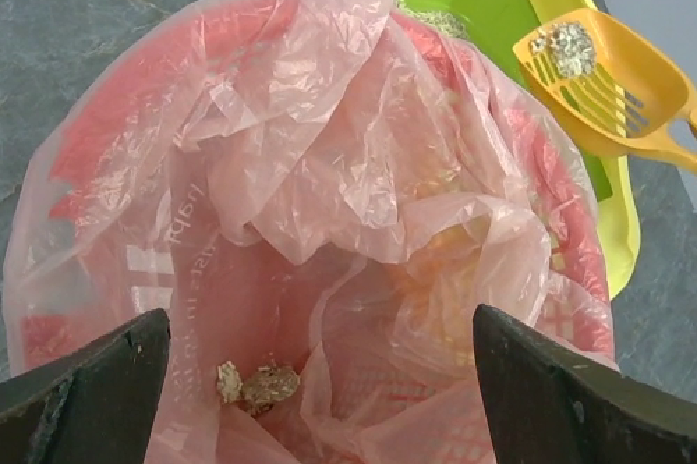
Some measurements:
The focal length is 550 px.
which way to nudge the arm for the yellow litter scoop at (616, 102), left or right Right.
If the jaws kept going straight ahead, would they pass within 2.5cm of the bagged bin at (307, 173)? No.
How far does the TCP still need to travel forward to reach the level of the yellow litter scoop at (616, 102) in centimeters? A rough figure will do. 23cm.
